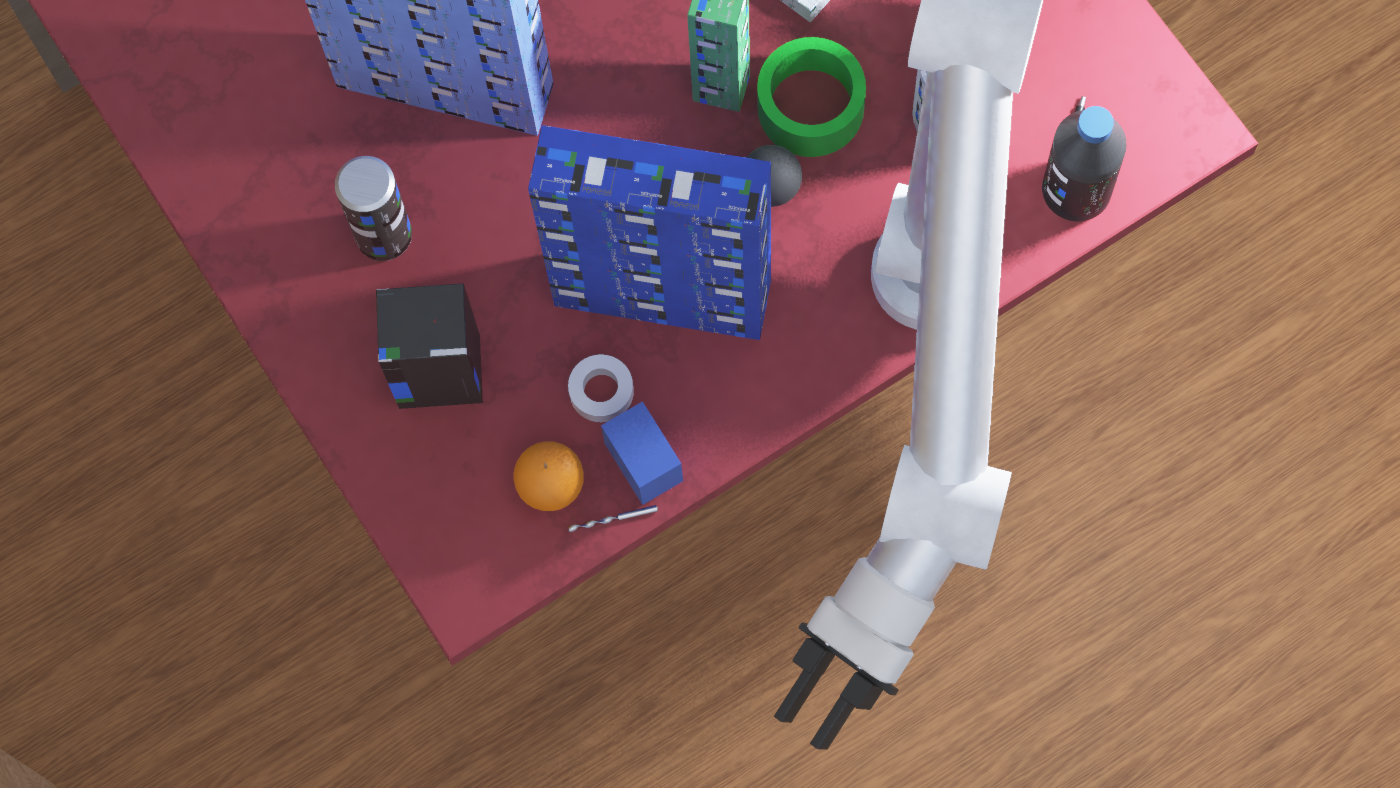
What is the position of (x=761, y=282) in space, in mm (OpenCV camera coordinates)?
(53, -97, 2390)

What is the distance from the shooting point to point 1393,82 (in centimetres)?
358.7

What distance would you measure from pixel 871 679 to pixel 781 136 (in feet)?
1.88

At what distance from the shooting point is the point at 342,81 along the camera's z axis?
2.58 metres

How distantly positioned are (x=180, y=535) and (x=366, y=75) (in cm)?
106.8

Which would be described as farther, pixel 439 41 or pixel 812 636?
pixel 439 41

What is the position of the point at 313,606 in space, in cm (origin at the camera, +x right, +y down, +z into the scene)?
(-47.9, 26.3, 341.2)

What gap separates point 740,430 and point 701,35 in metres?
0.36

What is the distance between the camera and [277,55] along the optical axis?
8.558ft

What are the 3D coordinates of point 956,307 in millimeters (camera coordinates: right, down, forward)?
(200, -67, 2147)

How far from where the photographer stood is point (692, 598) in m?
3.40

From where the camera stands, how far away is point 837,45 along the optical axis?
8.351 feet

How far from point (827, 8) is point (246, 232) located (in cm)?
58.6

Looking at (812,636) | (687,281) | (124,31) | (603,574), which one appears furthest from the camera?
(603,574)

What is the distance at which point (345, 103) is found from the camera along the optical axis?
2.59 m

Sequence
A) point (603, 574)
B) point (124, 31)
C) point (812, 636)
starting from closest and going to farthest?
point (812, 636) < point (124, 31) < point (603, 574)

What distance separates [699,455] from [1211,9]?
144.1 cm

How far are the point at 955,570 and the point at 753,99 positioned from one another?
1.00 metres

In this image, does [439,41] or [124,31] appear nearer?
[439,41]

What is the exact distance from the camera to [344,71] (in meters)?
2.55

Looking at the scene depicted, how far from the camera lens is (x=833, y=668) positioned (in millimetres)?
3373

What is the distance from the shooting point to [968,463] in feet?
7.14
